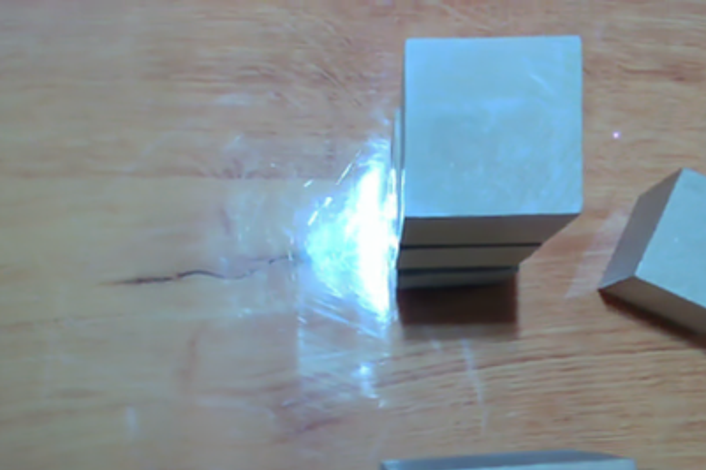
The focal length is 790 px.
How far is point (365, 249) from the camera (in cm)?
43.6
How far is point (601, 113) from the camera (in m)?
0.440
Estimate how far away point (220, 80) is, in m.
0.441
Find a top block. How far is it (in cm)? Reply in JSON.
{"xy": [490, 141], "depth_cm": 25.8}
